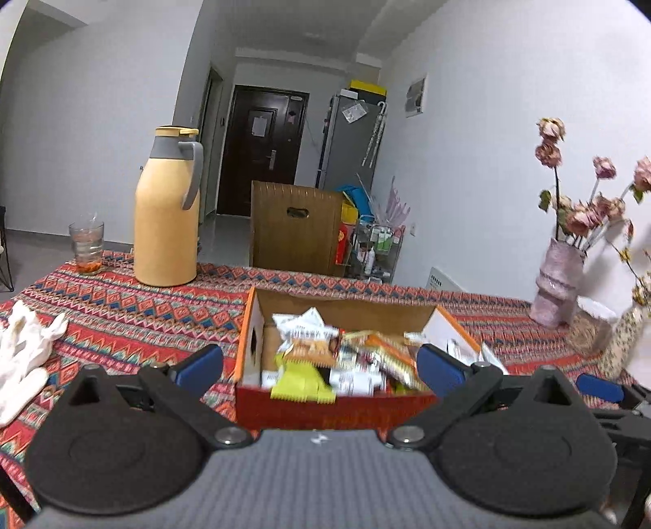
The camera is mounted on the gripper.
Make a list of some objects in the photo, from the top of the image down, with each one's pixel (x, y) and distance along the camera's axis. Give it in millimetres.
1. dried pink flower: [553, 130]; 500 mm
2. dark brown door: [264, 132]; 4404 mm
3. gray refrigerator: [345, 145]; 2926 mm
4. dried pink flower: [547, 153]; 536 mm
5. yellow thermos jug: [167, 200]; 495 mm
6. cardboard box: [294, 228]; 1230 mm
7. drinking glass: [87, 236]; 491 mm
8. pink vase: [558, 280]; 634 mm
9. cardboard box: [260, 340]; 437 mm
10. green snack packet: [299, 381]; 273 mm

